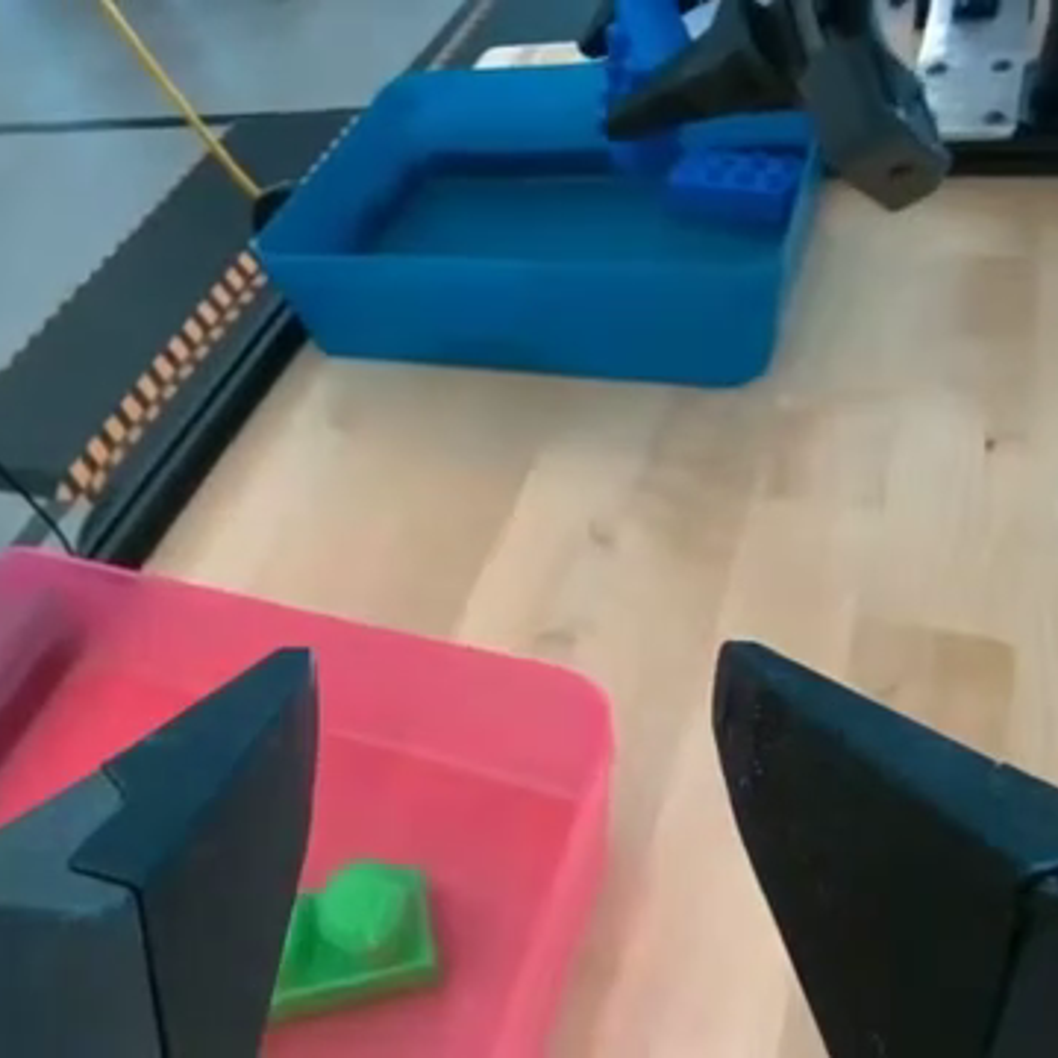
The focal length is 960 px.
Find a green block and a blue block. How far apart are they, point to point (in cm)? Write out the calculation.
Green block: pixel (357, 944), depth ≈ 26.6 cm
Blue block: pixel (730, 186), depth ≈ 47.7 cm
Gap across the image ≈ 33.8 cm
Depth gap = 47.7 − 26.6 = 21.1 cm
Total distance = √(gap across the image² + depth gap²) = √(33.8² + 21.1²) = 39.8 cm
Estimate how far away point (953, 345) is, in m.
0.41
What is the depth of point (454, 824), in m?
0.32
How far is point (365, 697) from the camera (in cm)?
33.0
